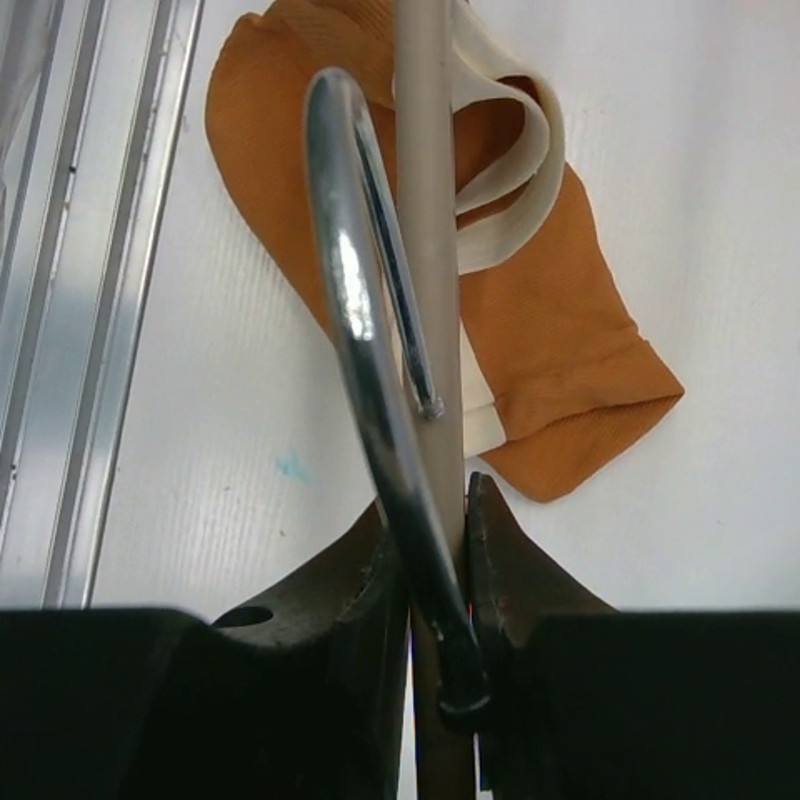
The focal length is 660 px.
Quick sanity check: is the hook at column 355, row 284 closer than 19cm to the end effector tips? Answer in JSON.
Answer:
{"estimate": true}
